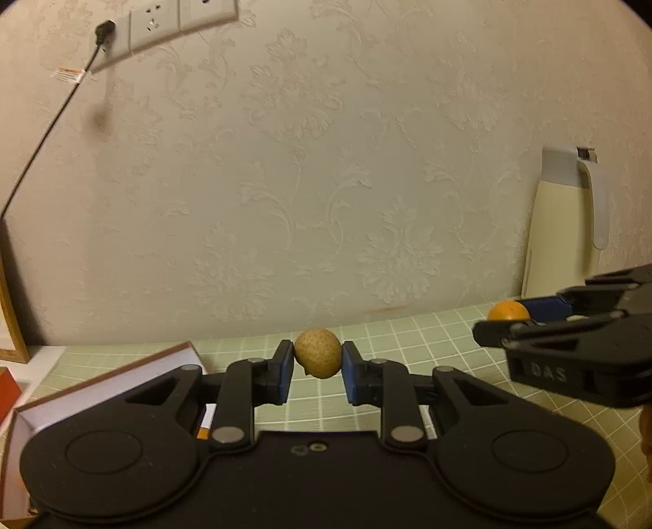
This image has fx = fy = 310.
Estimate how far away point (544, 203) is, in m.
0.340
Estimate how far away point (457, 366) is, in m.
0.338
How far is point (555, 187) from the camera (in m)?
0.314
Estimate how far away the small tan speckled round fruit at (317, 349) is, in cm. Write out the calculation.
Real span: about 2.5 cm
Edge pixels: (316, 328), (320, 378)
Span in pixels = sqrt((320 - 316)^2 + (378 - 328)^2) = 50 px
Depth = focal length * real span / span in pixels = 310 * 2.5 / 50 = 15.5 cm
